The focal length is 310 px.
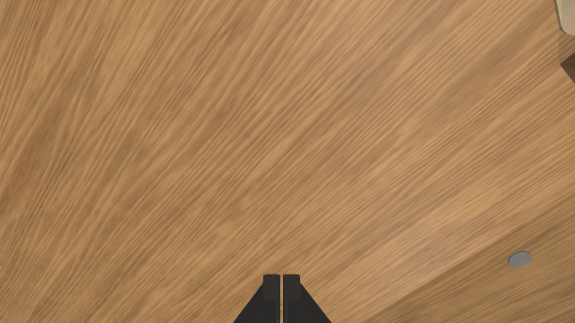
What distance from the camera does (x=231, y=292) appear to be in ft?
1.076

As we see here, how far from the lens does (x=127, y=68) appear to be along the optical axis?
0.674ft

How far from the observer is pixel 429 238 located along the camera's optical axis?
0.950ft

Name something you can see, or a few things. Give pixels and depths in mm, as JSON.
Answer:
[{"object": "coin", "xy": [519, 258], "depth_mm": 303}]

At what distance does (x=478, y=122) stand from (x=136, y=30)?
24.6 cm

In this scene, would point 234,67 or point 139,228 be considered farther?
point 139,228

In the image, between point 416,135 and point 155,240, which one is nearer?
point 416,135

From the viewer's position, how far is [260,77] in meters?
0.209

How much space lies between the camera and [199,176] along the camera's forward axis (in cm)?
25.1

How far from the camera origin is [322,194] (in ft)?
0.858

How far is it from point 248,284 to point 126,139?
0.189m

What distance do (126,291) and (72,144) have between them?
0.574 feet

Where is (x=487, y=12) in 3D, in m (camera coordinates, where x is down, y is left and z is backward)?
(-0.093, -0.124, -0.190)

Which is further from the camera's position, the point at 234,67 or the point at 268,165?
the point at 268,165

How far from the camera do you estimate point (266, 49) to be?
20.0 cm

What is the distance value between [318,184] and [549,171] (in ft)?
0.622

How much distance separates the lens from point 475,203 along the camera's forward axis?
0.268 metres

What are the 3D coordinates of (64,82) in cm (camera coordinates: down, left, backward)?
(-5.4, 15.3, -21.0)
